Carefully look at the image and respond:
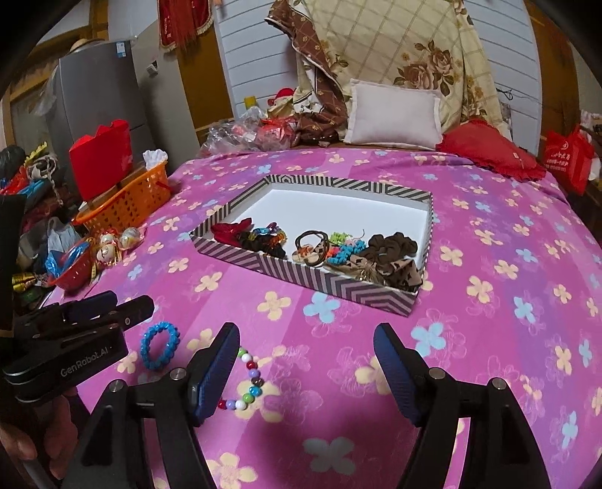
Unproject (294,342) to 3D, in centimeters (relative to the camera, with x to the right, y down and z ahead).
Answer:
(-0.8, 7.2, 21.5)

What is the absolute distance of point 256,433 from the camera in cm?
15.2

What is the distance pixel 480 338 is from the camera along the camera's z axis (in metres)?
0.174

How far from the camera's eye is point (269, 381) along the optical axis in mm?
188

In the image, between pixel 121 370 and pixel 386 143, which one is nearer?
pixel 121 370

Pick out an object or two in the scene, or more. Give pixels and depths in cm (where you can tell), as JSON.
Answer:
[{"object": "blue bead bracelet", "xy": [160, 344]}, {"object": "striped box", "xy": [339, 290], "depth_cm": 23.4}, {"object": "multicoloured bead bracelet", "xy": [250, 380]}, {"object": "brown scrunchie", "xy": [393, 245], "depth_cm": 24.9}]

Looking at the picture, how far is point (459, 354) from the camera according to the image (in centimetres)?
17.0

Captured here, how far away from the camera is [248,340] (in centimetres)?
22.3

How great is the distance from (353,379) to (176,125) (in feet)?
5.876

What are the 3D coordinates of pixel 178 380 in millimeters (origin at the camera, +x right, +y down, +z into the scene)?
(-45, 41, 69)

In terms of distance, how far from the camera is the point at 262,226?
37.4cm

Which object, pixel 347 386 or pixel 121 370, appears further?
pixel 121 370

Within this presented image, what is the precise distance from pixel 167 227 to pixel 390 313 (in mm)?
462

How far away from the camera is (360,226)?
13.15 inches

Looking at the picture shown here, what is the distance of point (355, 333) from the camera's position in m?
0.212

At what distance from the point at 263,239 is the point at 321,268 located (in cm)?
8.8

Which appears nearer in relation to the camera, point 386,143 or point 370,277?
point 370,277

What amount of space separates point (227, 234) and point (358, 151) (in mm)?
492
